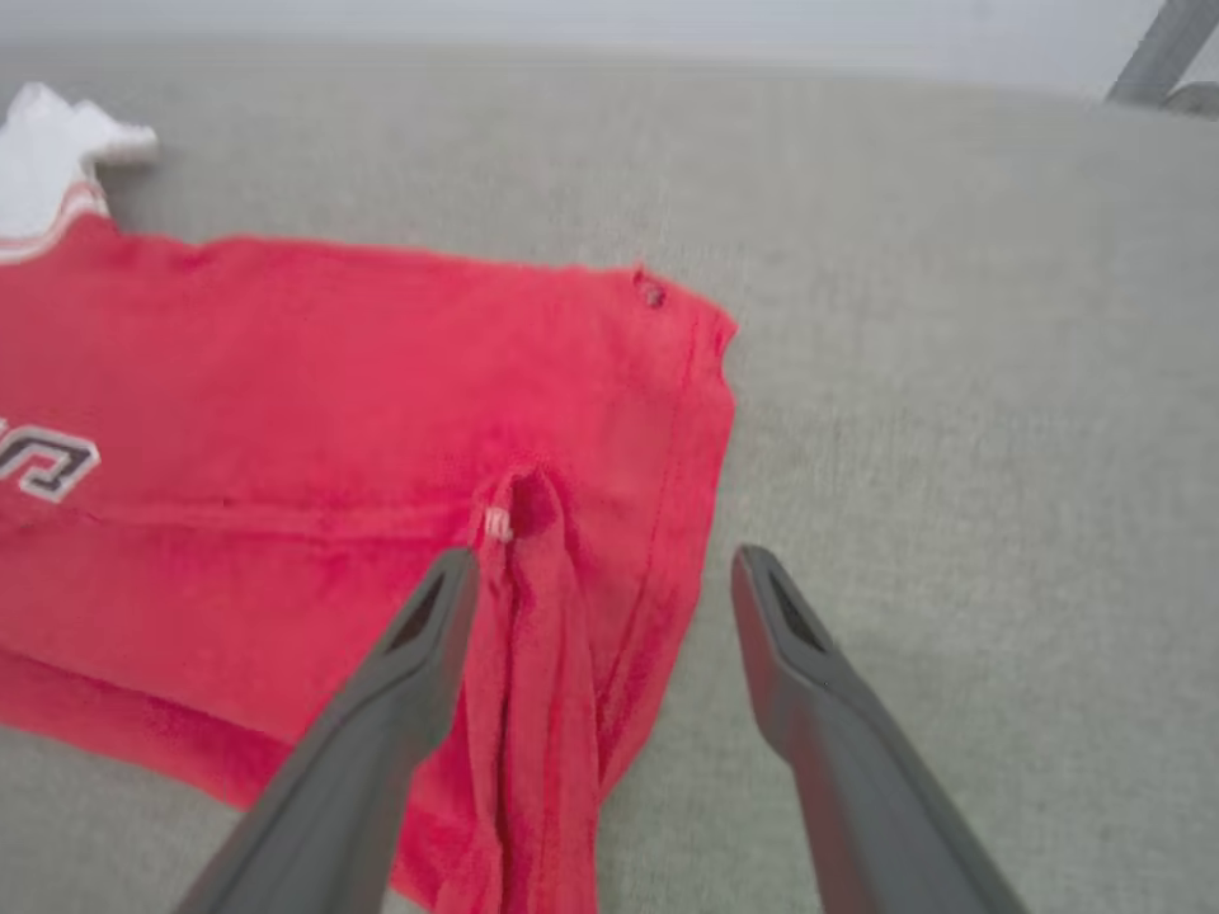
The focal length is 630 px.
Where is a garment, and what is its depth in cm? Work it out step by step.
Pixel: (219, 423)
Edges: (135, 762), (308, 242)
Size in the image = sqrt((308 - 135)^2 + (762 - 242)^2) = 548 px
Real size: about 19.5 cm
Depth = focal length * real size / size in the image = 630 * 19.5 / 548 = 22.4 cm
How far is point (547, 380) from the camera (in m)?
0.215
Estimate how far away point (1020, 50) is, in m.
0.397
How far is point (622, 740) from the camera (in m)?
0.172
